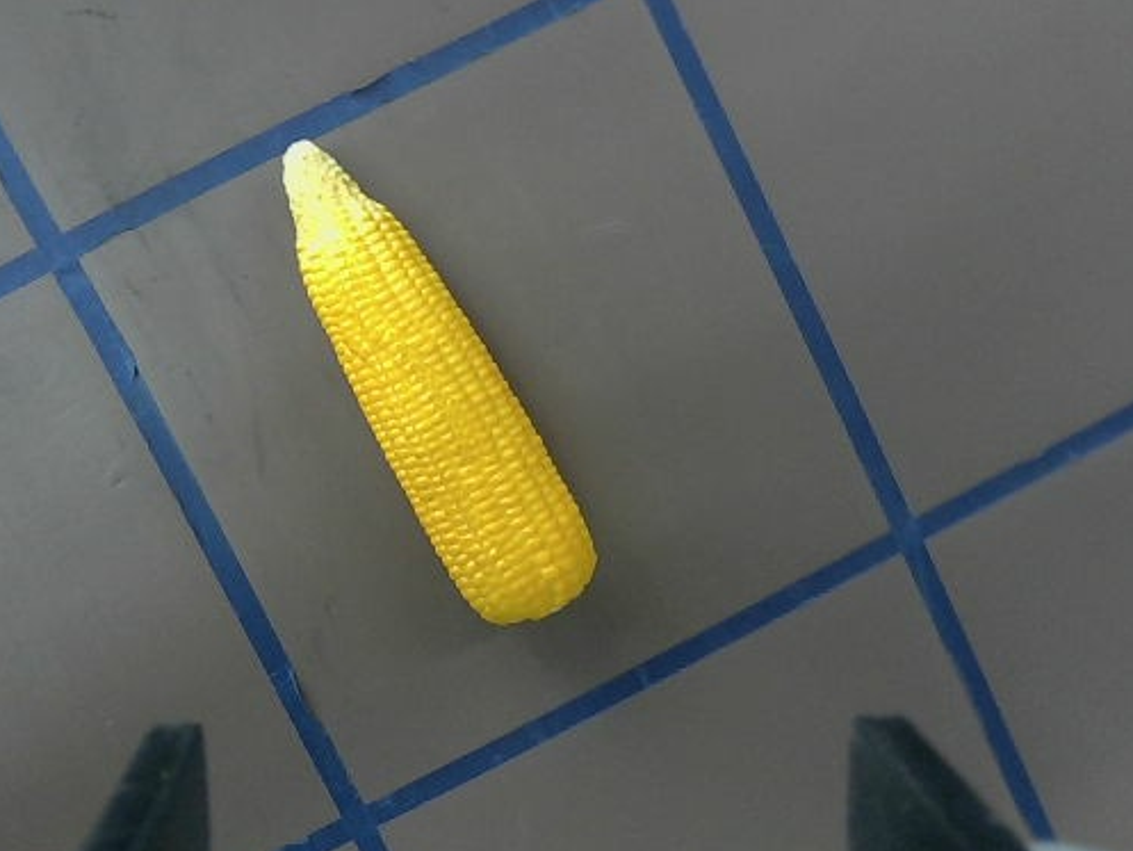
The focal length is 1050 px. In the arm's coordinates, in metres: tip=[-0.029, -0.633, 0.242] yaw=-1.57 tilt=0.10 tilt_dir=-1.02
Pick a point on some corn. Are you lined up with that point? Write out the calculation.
Corn: at (493, 505)
Where the gripper would land: (422, 505)
Offset right in the image ≈ 0.023 m
Offset up in the image ≈ 0.002 m
Image right, in the arm's axes = (cos(yaw), sin(yaw)) = (cos(-1.57), sin(-1.57)) = (0.001, -1.000)
Image up, in the arm's axes = (-sin(yaw), cos(yaw)) = (1.000, 0.001)
Move = offset right × image right + offset up × image up = 0.023 × (0.001, -1.000) + 0.002 × (1.000, 0.001) = (0.002, -0.023) m
Goal = tip + move = (-0.029, -0.633) + (0.002, -0.023) = (-0.027, -0.656) m
Length of the move = √(0.002² + (-0.023)²) = 0.023 m
Lined up (within 0.02 m)? 0.023 ≥ 0.02, so no
